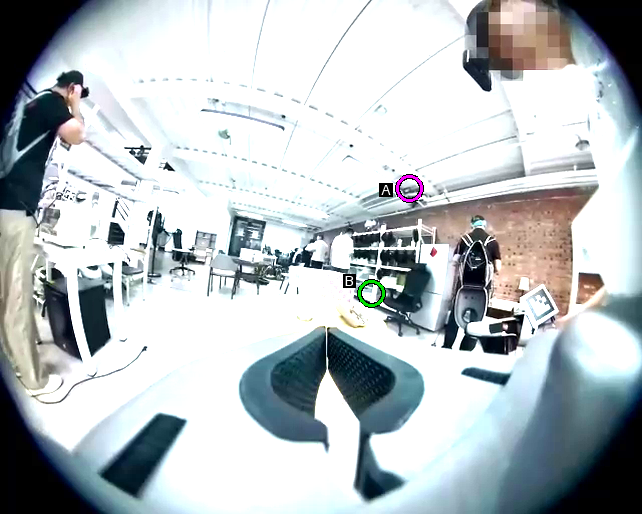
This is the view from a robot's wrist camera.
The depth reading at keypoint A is three hundred thirteen centimetres.
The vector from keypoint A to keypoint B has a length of two hundred seventy centimetres.
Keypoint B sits three hundred fifty-six centimetres from the camera.
